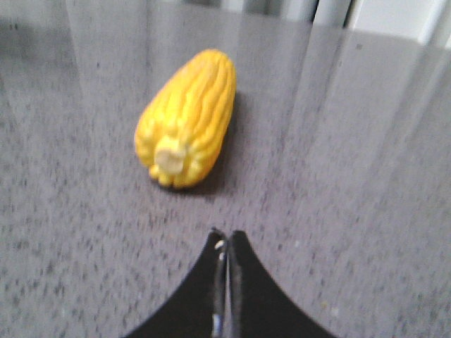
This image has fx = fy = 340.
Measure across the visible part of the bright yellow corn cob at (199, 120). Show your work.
Actual size ≈ 4.8 cm
Edges: (151, 102), (225, 131)
Apparent size = √((225 - 151)² + (131 - 102)²) = 79 px
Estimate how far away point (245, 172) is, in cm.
23.4
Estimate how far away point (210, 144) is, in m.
0.20
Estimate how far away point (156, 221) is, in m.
0.19
